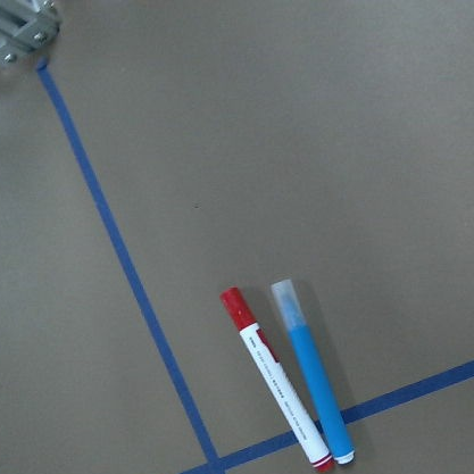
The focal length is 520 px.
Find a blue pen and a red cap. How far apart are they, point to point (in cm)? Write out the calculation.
Blue pen: pixel (304, 343), depth ≈ 36.7 cm
Red cap: pixel (232, 300), depth ≈ 38.1 cm
Offset across the image ≈ 6.0 cm
Depth offset = 38.1 − 36.7 = 1.4 cm
Total distance = √(offset across the image² + depth offset²) = √(6.0² + 1.4²) = 6.2 cm
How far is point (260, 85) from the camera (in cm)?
38.5
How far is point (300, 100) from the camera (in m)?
0.377
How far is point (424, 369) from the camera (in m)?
0.354
